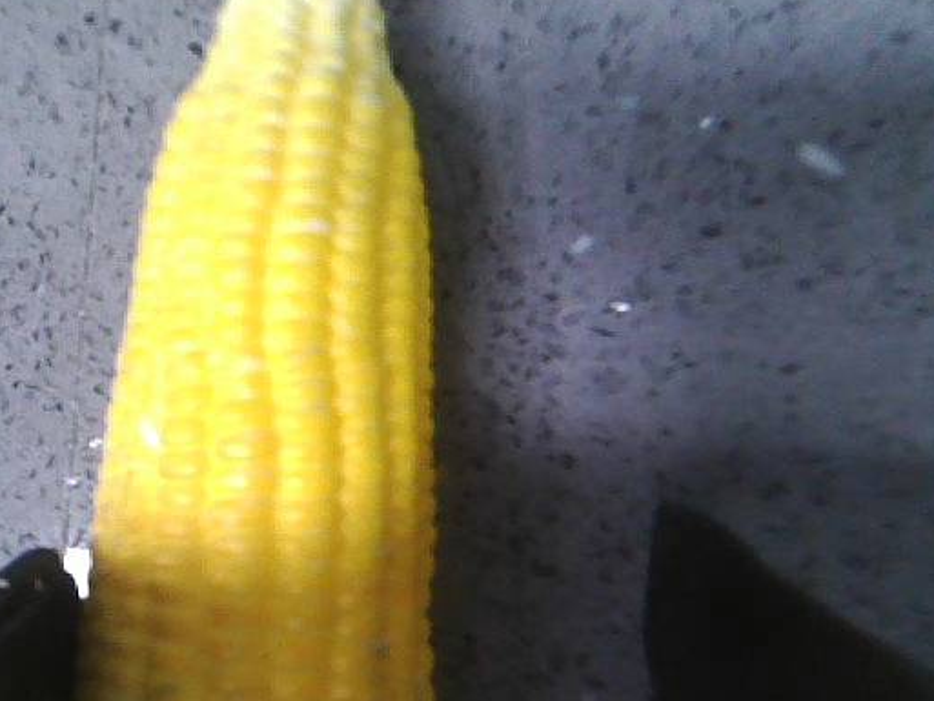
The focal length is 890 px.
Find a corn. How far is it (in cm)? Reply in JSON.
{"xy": [253, 683], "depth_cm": 10.8}
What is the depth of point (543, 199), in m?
0.16
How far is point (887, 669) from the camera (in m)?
0.08
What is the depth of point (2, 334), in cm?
17.5
